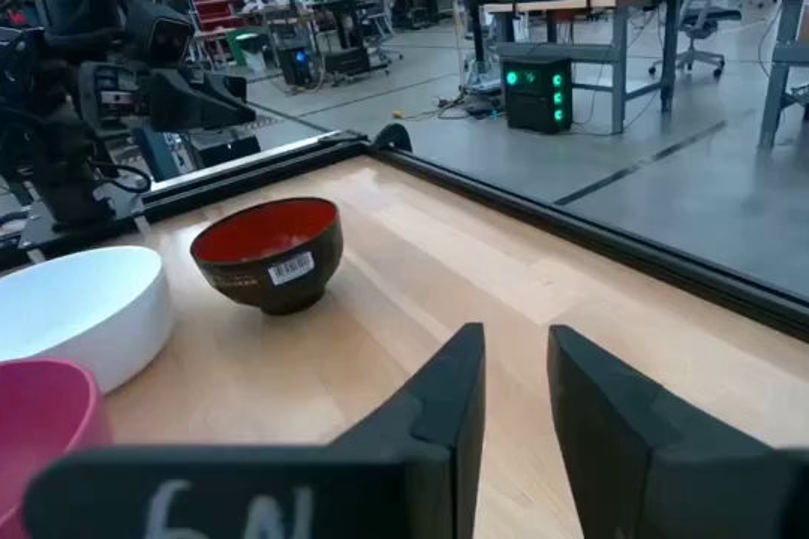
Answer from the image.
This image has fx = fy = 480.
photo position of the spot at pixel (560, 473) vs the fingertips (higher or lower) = lower
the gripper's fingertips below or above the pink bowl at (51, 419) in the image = above
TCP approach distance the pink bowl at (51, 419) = 11.4 centimeters
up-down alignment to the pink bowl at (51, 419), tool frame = down: 10.9 centimeters
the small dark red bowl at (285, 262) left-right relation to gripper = left
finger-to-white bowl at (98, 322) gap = 31.9 centimeters
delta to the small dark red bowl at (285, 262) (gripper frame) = left: 14.7 centimeters, down: 6.1 centimeters, forward: 22.9 centimeters
